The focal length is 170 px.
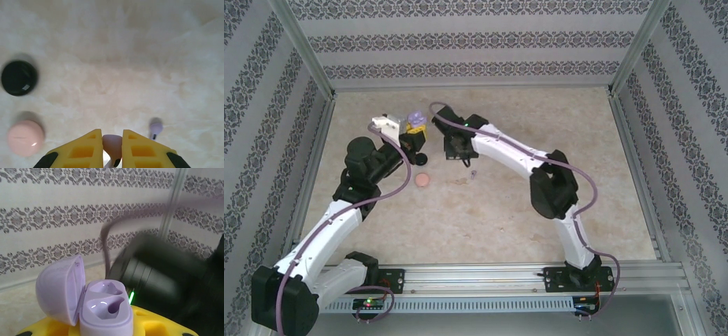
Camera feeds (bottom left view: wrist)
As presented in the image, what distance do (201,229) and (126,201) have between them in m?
0.370

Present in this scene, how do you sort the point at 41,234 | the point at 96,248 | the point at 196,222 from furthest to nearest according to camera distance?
1. the point at 196,222
2. the point at 96,248
3. the point at 41,234

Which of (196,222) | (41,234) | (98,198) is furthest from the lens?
(196,222)

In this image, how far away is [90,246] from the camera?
2.217 feet

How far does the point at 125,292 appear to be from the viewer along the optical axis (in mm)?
79

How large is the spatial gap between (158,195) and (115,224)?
0.261 meters

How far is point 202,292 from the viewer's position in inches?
4.84

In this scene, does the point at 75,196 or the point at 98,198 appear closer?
the point at 75,196

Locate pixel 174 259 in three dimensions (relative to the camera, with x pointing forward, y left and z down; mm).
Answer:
(120, -44, 5)

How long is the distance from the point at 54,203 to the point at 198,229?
0.637 meters

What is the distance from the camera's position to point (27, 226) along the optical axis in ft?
1.601

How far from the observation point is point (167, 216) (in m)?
0.875

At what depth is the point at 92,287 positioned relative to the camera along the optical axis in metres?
0.083

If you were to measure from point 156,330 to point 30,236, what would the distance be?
1.703 ft

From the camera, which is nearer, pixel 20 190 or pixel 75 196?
pixel 20 190

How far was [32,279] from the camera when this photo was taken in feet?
1.847

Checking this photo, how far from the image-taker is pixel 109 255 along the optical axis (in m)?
0.769

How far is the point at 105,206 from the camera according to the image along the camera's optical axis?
2.080ft

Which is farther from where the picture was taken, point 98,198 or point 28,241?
point 98,198

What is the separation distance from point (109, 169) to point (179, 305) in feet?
1.806

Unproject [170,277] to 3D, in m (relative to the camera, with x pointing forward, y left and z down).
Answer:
(0.125, -0.043, 0.018)

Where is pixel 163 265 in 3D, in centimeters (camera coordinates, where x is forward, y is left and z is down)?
(12.2, -3.7, 1.0)

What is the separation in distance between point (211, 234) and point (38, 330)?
0.830 meters
